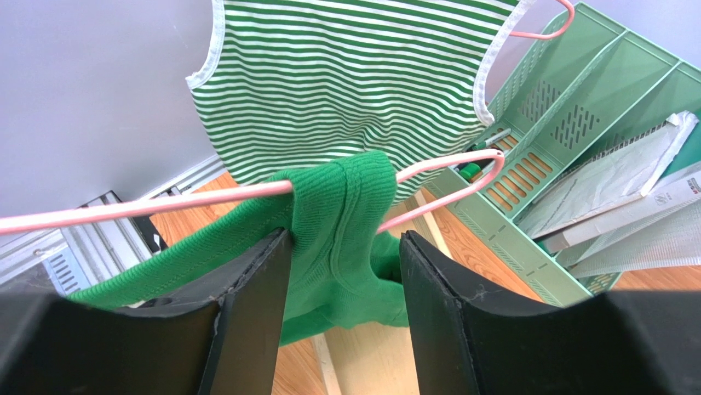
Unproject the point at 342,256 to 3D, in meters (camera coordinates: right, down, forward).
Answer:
(-0.002, 0.028, 0.165)

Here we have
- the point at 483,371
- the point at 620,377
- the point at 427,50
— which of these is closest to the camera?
the point at 620,377

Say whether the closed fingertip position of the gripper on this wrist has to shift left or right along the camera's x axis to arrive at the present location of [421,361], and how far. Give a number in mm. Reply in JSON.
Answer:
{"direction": "right", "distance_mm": 24}

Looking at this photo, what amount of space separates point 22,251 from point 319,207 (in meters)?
0.642

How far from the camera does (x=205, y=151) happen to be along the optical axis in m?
0.695

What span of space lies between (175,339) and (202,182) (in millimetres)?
647

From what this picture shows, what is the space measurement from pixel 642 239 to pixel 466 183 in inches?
9.91

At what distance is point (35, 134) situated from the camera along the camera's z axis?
0.461m

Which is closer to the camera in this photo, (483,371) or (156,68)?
(483,371)

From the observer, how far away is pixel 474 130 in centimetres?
42.7

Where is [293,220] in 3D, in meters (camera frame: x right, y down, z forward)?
(-0.020, 0.010, 0.137)

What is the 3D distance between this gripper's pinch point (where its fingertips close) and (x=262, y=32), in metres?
0.280

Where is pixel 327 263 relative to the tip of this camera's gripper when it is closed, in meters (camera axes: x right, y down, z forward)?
(-0.008, 0.015, 0.019)

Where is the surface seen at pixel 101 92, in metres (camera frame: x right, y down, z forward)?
(-0.334, -0.142, 0.478)

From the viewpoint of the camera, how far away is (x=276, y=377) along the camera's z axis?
1.602 ft

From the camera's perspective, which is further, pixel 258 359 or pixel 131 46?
pixel 131 46

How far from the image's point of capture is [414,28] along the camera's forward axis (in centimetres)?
33.4

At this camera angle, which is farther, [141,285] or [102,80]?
[102,80]

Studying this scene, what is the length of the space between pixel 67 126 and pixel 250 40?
31.6cm

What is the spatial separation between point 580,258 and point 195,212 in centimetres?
63.2

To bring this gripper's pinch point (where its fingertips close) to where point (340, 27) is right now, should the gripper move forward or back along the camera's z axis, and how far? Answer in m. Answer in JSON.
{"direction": "forward", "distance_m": 0.190}

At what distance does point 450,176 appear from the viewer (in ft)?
1.954

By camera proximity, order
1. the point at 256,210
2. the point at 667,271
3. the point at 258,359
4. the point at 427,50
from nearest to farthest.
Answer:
the point at 258,359 → the point at 256,210 → the point at 427,50 → the point at 667,271

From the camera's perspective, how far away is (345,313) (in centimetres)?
24.3

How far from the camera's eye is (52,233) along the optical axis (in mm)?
558

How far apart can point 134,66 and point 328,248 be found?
478 mm

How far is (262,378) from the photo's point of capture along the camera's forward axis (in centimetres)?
10.3
